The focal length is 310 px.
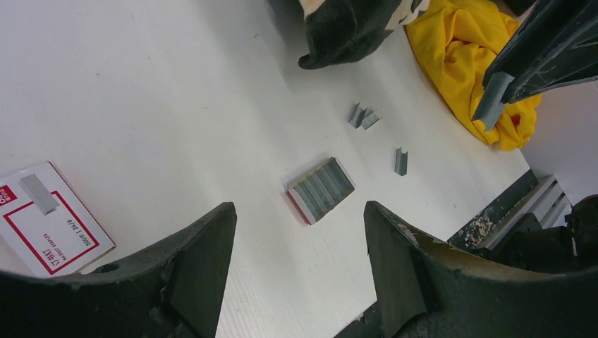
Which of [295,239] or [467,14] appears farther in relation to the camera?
[467,14]

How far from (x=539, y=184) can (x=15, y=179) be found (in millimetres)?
788

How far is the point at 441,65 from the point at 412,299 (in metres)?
0.475

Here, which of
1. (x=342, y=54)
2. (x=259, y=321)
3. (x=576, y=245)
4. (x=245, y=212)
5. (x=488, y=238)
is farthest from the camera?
(x=488, y=238)

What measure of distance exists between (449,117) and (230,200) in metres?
0.408

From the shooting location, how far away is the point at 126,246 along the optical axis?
7.97 inches

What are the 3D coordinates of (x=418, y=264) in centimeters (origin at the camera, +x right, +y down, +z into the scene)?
(3.1, 2.5, 8.1)

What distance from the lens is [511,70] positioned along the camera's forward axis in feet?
0.578

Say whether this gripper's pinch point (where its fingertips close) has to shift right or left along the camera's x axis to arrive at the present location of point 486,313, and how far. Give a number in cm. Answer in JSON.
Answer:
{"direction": "right", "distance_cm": 3.4}

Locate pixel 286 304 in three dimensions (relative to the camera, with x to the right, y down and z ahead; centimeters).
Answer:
(-1.4, 10.9, 24.6)

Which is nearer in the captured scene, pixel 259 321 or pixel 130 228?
pixel 130 228

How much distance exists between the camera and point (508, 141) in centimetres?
51.5

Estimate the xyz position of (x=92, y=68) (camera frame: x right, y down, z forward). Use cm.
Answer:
(-16.3, -7.8, 23.2)

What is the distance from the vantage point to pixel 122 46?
0.252m

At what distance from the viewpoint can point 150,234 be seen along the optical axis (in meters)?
0.212

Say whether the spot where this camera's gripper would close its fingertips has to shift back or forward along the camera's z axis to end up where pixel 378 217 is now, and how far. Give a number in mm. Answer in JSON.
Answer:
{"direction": "back", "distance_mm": 27}

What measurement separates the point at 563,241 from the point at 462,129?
8.28 inches

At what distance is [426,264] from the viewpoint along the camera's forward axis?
0.077 m

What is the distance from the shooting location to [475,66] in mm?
479

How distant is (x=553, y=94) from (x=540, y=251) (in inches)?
15.20

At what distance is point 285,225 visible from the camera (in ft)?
0.889

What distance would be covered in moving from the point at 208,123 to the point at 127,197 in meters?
0.090

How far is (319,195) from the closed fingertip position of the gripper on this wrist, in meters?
0.150

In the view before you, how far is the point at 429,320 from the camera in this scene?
0.244 ft

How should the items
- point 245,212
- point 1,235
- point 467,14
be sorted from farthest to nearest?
point 467,14 → point 245,212 → point 1,235

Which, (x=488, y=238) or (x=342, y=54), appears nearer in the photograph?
(x=342, y=54)

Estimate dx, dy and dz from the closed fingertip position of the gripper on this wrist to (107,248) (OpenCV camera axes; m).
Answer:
(-0.120, 0.030, 0.038)
